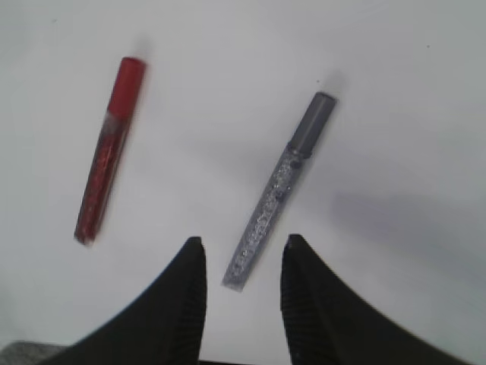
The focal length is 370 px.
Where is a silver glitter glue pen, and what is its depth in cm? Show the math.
Pixel: (281, 186)
Opposite edges: (266, 184), (289, 196)
Size in pixels = √((289 - 266)² + (196 - 184)²) = 26 px
Physical size ≈ 1.4 cm
Depth = focal length · physical size / size in pixels = 370 · 1.4 / 26 = 19.9 cm
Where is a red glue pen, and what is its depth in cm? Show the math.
Pixel: (110, 149)
Opposite edges: (97, 147), (121, 154)
Size in pixels = √((121 - 97)² + (154 - 147)²) = 25 px
Physical size ≈ 1.5 cm
Depth = focal length · physical size / size in pixels = 370 · 1.5 / 25 = 22.2 cm
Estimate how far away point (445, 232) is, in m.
0.191
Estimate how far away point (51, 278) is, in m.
0.293
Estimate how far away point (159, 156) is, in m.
0.232
